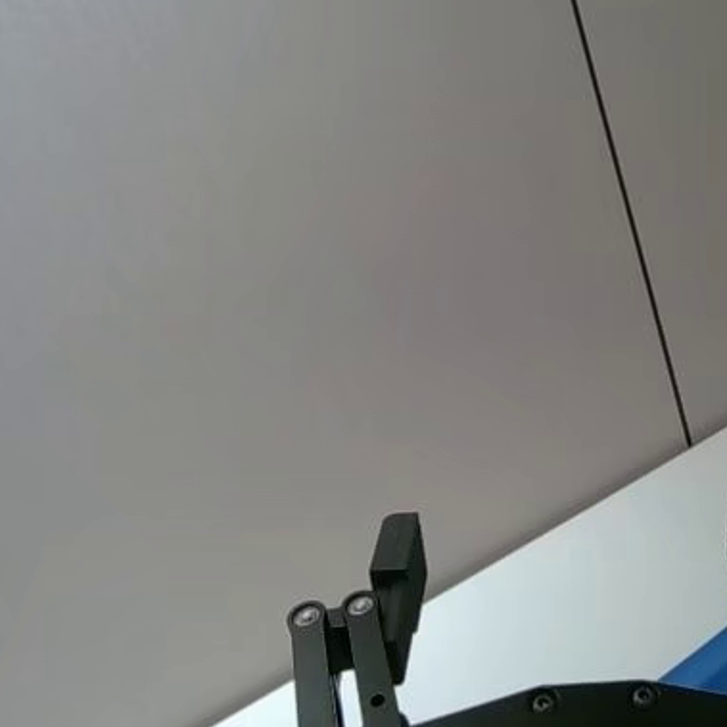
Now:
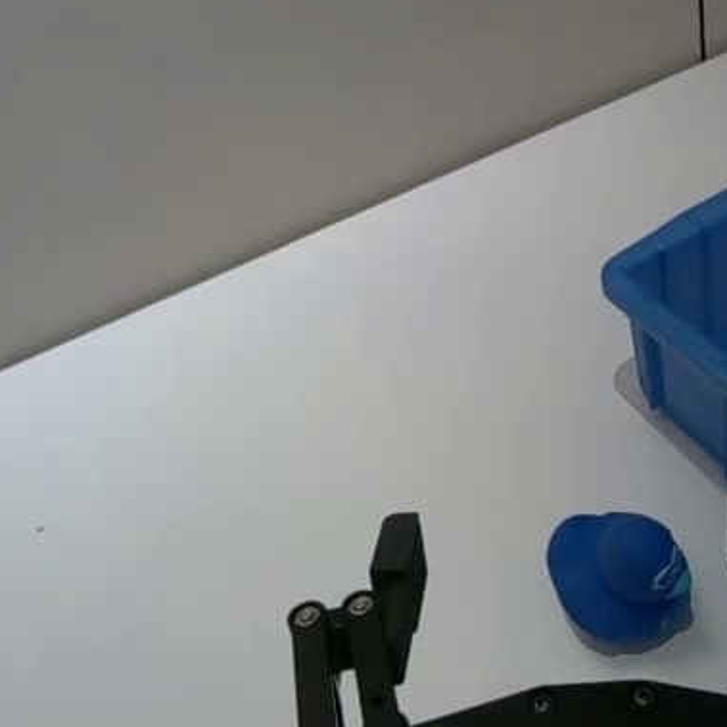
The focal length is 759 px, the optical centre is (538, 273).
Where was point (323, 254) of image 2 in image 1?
hidden
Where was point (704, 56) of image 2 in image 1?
[690, 442]
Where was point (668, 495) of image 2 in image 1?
out of view
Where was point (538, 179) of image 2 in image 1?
[521, 601]
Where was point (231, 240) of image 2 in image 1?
[217, 688]
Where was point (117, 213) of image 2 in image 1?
[104, 676]
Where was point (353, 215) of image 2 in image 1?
hidden
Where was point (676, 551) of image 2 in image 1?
out of view
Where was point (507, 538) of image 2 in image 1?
out of view
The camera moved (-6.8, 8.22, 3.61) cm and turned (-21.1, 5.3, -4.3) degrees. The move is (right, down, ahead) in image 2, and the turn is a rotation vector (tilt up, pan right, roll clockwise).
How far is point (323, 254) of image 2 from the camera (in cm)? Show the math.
Match in image 1: hidden, so can't triangulate
Depth by eye ≈ 46.9 cm
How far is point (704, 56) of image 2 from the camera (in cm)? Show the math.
Match in image 1: (690, 442)
Lens distortion: small
With the camera's turn undone = (690, 442) rotated by (21.1, -5.3, 4.3) degrees = (613, 167)
Shift in y = 167 − 56 = 111 px
Pixels from centre = 167 − 273 = -106 px
Depth = (focal length × move down − pixels from centre × move ahead) / shift = (759 × 8.22 − (-106) × 3.61) / 111 = (6238.98 − (-382.66)) / 111 = 6621.64 / 111 = 59.7 cm
